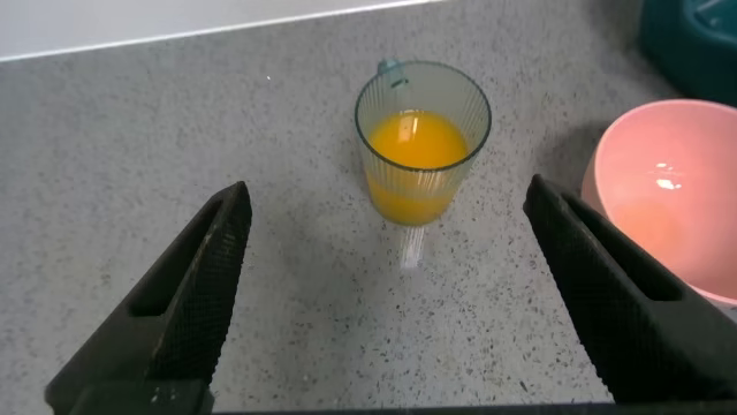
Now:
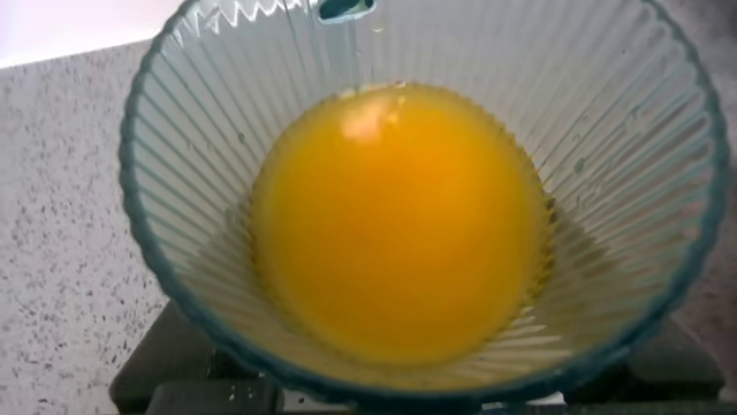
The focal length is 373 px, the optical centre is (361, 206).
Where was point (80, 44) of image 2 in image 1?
[203, 27]
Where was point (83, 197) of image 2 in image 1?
[217, 123]
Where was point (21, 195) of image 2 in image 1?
[177, 120]
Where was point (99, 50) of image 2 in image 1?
[215, 31]
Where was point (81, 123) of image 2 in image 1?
[209, 79]
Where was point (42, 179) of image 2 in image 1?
[189, 111]
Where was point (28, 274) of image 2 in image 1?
[190, 164]
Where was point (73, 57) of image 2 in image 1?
[198, 35]
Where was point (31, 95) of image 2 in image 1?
[173, 59]
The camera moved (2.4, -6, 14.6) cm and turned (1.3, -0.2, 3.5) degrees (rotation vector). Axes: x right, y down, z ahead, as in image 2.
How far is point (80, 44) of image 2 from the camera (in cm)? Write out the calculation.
Match in image 1: (203, 27)
Lens distortion: small
Without the rotation = (203, 27) rotated by (-1.3, 0.2, -3.5) degrees = (196, 47)
Shift in x = 196 - 80 = 116 px
Pixels from centre = 196 - 361 = -165 px
Depth = (focal length * move right - pixels from centre * move ahead) / shift = (373 * 2.4 - (-165) * 14.6) / 116 = (895.2 - (-2409)) / 116 = 3304.2 / 116 = 28.5 cm
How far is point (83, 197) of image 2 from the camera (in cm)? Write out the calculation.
Match in image 1: (217, 123)
Lens distortion: small
Without the rotation = (217, 123) rotated by (-1.3, 0.2, -3.5) degrees = (215, 141)
Shift in x = 215 - 83 = 132 px
Pixels from centre = 215 - 361 = -146 px
Depth = (focal length * move right - pixels from centre * move ahead) / shift = (373 * 2.4 - (-146) * 14.6) / 132 = (895.2 - (-2131.6)) / 132 = 3026.8 / 132 = 22.9 cm
